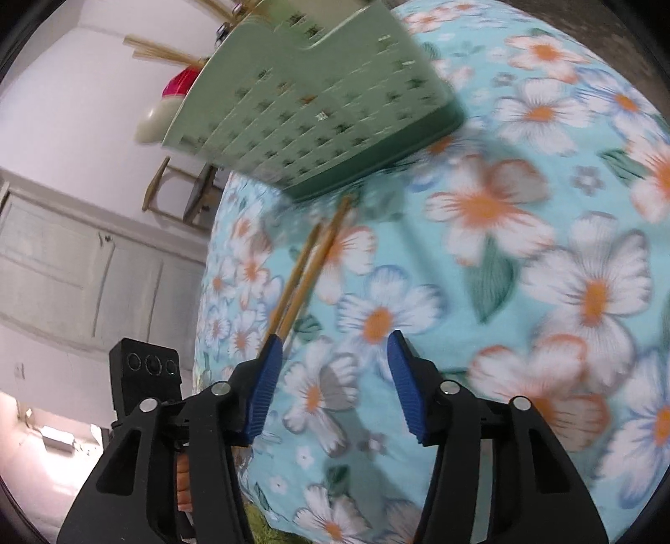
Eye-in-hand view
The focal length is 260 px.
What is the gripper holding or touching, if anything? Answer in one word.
Chopsticks
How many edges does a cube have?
Twelve edges
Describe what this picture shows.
A black gripper with blue pads reaches over a flowery blue tablecloth that has a green plastic basket and a pair of wooden sticks on it, with a white room behind.
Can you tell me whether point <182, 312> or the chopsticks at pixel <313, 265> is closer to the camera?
chopsticks at pixel <313, 265>
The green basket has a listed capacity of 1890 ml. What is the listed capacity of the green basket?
The green basket's listed capacity is 1890 ml.
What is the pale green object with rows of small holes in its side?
It is a plastic basket.
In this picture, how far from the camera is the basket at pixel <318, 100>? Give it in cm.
13.9
